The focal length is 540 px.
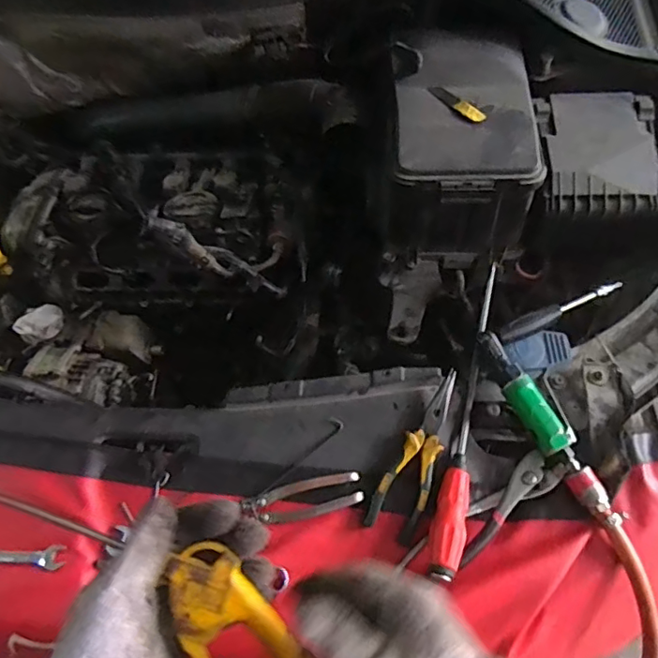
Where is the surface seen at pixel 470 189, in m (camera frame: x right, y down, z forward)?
(0.187, -0.185, 0.718)

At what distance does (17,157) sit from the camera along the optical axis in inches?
39.81

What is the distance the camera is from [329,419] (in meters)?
0.621

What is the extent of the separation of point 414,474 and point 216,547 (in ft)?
0.914

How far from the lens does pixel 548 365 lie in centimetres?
64.3

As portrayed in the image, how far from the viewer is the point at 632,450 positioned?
0.585m

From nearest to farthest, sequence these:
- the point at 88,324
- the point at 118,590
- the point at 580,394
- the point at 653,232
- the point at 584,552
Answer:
the point at 118,590
the point at 584,552
the point at 580,394
the point at 653,232
the point at 88,324

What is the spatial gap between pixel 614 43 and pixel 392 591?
2.783 ft

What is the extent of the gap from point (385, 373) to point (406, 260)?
0.867ft

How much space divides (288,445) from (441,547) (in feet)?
0.648

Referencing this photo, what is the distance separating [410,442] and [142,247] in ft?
1.862

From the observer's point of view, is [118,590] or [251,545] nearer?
[118,590]

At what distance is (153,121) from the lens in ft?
3.422

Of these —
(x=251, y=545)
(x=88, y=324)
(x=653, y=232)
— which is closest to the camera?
(x=251, y=545)

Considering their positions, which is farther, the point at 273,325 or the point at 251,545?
the point at 273,325

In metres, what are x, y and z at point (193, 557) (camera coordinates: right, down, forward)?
(-0.091, 0.154, 0.365)

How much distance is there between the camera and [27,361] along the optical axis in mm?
966

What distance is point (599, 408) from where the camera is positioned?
61.5 centimetres

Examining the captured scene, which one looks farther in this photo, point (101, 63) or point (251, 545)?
point (101, 63)

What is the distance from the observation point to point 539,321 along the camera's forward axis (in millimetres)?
653

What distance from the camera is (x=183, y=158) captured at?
975 mm

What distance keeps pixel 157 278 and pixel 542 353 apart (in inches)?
26.75

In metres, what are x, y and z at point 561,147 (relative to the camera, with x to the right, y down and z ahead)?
(0.330, -0.257, 0.768)
